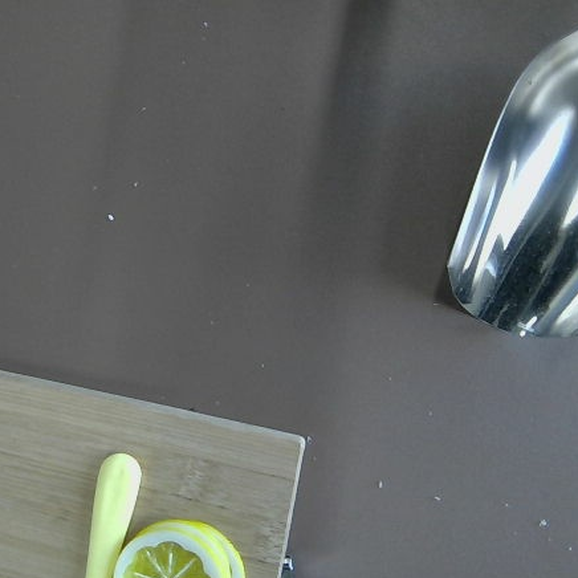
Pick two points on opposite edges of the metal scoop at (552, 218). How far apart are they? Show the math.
Actual size ≈ 13.1 cm
Edge pixels: (552, 45), (552, 334)
Apparent size = 334 - 45 = 289 px
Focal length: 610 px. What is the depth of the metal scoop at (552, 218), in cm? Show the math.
Distance = focal length · actual size / apparent size = 610 · 13.1 / 289 = 27.7 cm
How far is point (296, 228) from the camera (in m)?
0.330
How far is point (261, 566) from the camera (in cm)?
31.5
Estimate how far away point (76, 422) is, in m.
0.332
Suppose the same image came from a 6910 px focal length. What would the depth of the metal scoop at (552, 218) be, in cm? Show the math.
Distance = focal length · actual size / apparent size = 6910 · 13.1 / 289 = 313.2 cm
